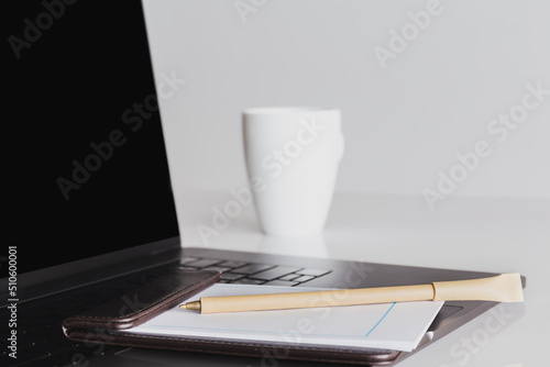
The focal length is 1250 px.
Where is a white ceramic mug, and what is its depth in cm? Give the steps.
Pixel: (293, 166)
Endpoints: (290, 107), (293, 235)
Size in pixels = √((293 - 290)² + (235 - 107)²) = 128 px
Physical size ≈ 8.8 cm
Distance from the camera = focal length × physical size / size in pixels = 1250 × 8.8 / 128 = 85.9 cm
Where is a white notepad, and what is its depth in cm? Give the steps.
Pixel: (300, 321)
Endpoints: (127, 330), (430, 323)
Size in pixels = √((430 - 127)² + (330 - 323)²) = 303 px
Physical size ≈ 12.9 cm
Distance from the camera = focal length × physical size / size in pixels = 1250 × 12.9 / 303 = 53.2 cm
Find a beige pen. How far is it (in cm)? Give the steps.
Pixel: (367, 297)
Endpoints: (179, 307), (519, 287)
Size in pixels = √((519 - 179)² + (307 - 287)²) = 341 px
Physical size ≈ 15.3 cm
Distance from the camera = focal length × physical size / size in pixels = 1250 × 15.3 / 341 = 56.1 cm
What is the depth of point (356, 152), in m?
1.06
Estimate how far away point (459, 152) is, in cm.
101.2
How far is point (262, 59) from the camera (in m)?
1.11
